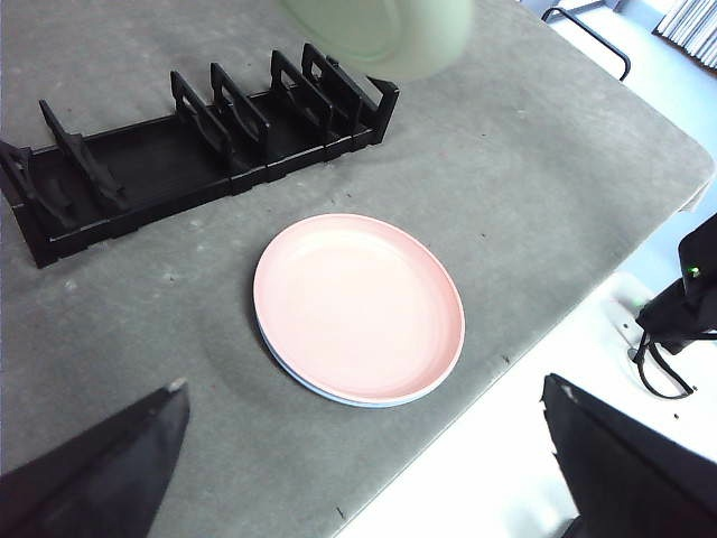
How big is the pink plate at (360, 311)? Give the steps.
Physical span ≈ 19.9 cm
Edge pixels: (281, 233), (434, 387)
Span in pixels = sqrt((434 - 281)^2 + (387 - 233)^2) = 217 px
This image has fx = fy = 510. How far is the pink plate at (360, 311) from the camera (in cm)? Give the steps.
Distance = focal length * physical span / span in pixels = 510 * 19.9 / 217 = 46.8 cm
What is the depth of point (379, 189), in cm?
60.2
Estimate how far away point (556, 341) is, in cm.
54.6
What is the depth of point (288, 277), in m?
0.478
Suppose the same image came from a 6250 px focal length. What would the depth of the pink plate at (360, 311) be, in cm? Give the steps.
Distance = focal length * physical span / span in pixels = 6250 * 19.9 / 217 = 573.2 cm
